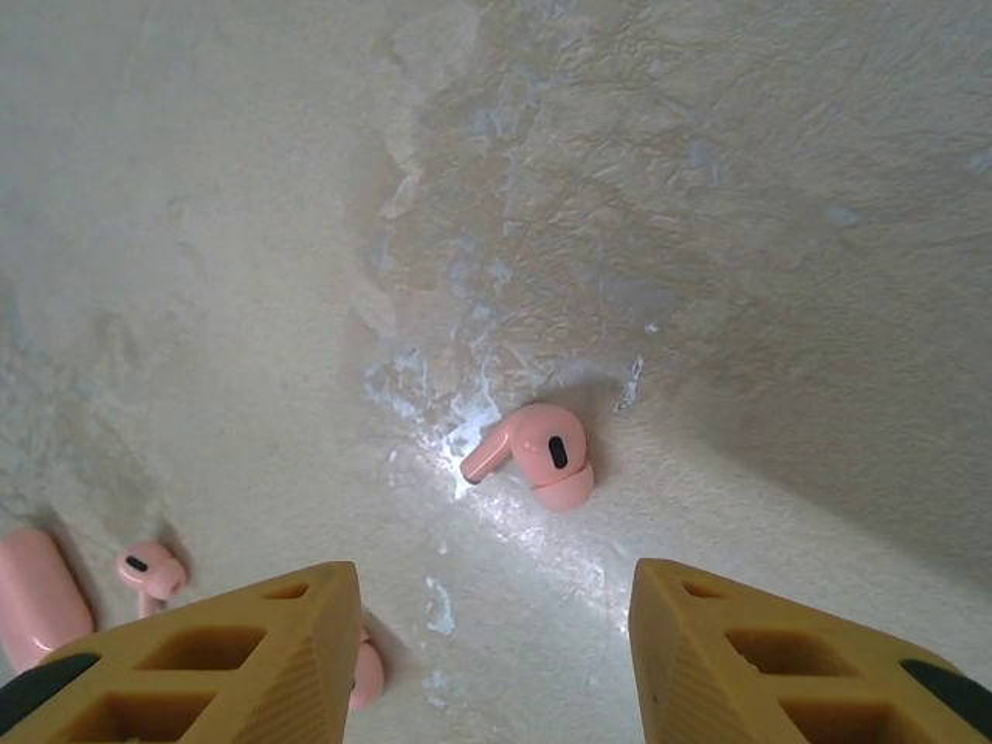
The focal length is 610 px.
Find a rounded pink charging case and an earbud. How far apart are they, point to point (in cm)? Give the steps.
Rounded pink charging case: pixel (47, 616), depth ~ 23.7 cm
Earbud: pixel (543, 434), depth ~ 12.4 cm
Gap in the image plane ~ 20.2 cm
Depth gap = 23.7 - 12.4 = 11.3 cm
Straight-line distance = sqrt(gap in the image plane**2 + depth gap**2) = sqrt(20.2**2 + 11.3**2) = 23.1 cm
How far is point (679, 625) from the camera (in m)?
0.072
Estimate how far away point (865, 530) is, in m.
0.105
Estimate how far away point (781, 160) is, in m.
0.105
